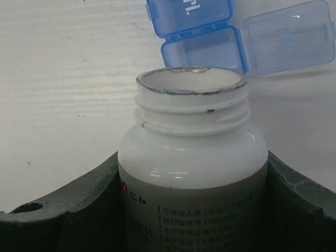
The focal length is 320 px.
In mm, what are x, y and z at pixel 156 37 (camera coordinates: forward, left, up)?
(174, 6, 49)

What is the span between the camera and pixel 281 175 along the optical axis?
98 millimetres

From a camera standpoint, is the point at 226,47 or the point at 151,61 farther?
the point at 151,61

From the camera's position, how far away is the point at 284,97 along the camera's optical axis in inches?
6.83

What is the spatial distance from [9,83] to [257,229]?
6.50 inches

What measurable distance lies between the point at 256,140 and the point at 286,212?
0.024 meters

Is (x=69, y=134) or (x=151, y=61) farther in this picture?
(x=69, y=134)

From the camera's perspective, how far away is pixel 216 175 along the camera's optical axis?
0.086m

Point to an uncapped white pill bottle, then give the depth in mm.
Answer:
[193,183], 86 mm

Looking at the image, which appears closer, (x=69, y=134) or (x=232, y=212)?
(x=232, y=212)

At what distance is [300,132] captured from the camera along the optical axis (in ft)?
0.585

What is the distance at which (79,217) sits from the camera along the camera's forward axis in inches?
2.85

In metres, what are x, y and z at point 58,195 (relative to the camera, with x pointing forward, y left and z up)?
(0.089, 0.029, -0.019)

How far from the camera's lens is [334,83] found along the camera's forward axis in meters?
0.167

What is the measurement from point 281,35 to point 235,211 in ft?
0.286

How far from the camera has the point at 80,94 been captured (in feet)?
0.627

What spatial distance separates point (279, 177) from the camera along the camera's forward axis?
0.096m

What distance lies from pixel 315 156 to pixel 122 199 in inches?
5.05
